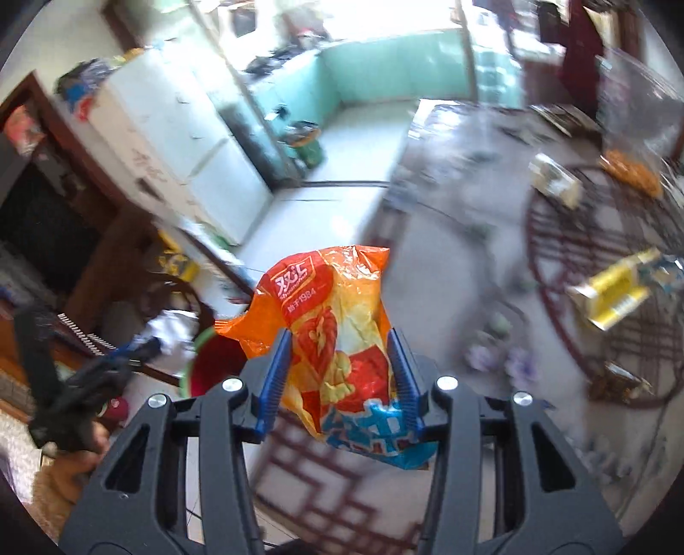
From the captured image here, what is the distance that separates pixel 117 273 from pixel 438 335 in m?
0.650

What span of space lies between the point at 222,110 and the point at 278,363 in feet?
6.329

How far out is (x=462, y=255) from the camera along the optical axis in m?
0.315

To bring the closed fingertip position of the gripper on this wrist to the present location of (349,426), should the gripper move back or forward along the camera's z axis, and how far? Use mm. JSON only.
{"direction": "back", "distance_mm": 38}

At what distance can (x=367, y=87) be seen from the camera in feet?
7.427

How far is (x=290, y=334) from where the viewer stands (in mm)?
109

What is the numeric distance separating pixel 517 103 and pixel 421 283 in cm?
111.6

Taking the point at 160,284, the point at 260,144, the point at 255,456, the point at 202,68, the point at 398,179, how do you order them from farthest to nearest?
the point at 260,144, the point at 202,68, the point at 160,284, the point at 398,179, the point at 255,456

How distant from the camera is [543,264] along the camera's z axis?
0.864 ft

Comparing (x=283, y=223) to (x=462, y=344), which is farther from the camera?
(x=283, y=223)

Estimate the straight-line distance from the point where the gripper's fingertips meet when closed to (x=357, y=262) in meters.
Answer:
0.040

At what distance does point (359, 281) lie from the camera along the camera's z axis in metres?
0.124

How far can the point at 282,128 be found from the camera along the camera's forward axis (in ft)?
6.192

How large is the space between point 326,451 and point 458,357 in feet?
0.581

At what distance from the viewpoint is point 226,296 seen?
2.505 feet

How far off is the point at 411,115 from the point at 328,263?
2422 millimetres

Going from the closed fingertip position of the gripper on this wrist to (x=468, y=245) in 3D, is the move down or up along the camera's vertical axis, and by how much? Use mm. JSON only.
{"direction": "up", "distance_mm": 66}

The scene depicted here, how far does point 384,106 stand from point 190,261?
229.9 cm

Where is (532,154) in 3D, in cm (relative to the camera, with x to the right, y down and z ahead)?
(36.3, -21.4, 36.4)

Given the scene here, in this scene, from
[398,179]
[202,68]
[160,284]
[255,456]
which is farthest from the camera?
[202,68]

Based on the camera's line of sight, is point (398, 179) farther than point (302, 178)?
No

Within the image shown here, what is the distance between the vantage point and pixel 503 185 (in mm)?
351

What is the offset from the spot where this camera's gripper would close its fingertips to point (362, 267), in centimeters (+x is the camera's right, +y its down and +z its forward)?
(1.0, -3.7, 0.1)

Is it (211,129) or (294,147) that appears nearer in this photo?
(211,129)

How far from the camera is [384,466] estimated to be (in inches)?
8.25

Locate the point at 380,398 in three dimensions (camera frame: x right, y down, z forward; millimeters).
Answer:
(15, 51, 92)

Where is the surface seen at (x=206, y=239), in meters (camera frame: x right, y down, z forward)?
(-0.343, -0.071, 0.608)
